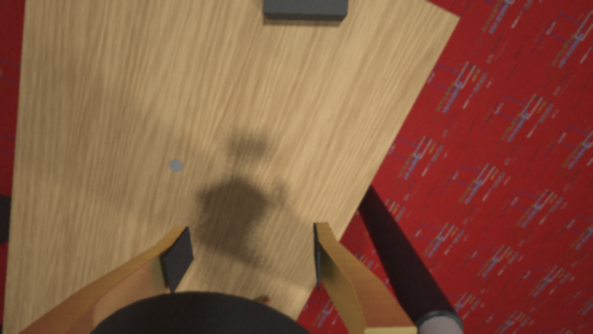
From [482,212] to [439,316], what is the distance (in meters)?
1.053

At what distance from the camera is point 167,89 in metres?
0.364

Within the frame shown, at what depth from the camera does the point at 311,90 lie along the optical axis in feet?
1.192

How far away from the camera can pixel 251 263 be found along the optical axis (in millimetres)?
456

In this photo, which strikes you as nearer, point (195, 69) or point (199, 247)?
point (195, 69)

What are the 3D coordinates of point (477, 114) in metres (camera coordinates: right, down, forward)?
(0.773, -0.223, 1.141)

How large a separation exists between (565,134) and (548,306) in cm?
99.0

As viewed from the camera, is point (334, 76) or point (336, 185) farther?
point (336, 185)

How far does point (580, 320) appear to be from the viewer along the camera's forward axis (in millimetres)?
1507

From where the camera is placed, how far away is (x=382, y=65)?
0.352m

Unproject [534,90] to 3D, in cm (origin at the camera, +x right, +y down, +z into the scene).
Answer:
(98.3, -31.6, 110.7)

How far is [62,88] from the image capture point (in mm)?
365

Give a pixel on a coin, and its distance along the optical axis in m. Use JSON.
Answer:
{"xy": [175, 165], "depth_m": 0.398}

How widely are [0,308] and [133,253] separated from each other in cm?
187.7

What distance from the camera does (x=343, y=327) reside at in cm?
154.1

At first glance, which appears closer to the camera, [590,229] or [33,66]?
[33,66]

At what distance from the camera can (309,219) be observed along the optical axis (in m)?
0.428

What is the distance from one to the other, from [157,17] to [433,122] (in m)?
1.119
